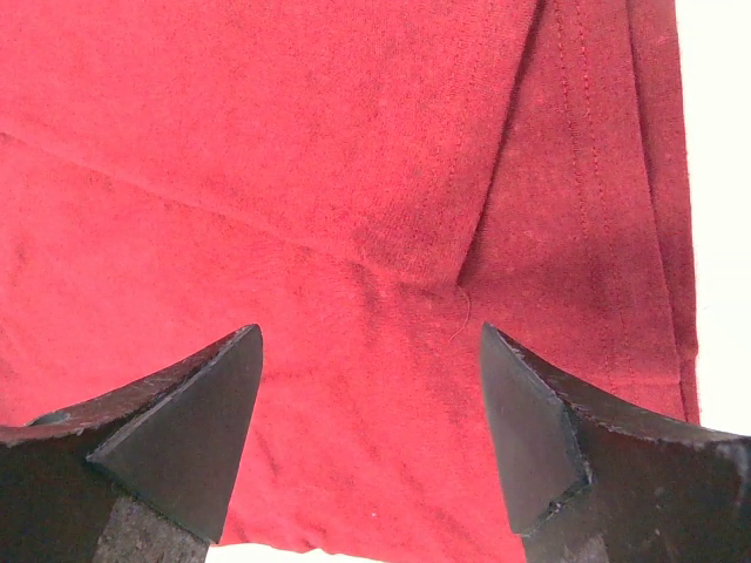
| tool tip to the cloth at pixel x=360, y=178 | 6.8 cm |
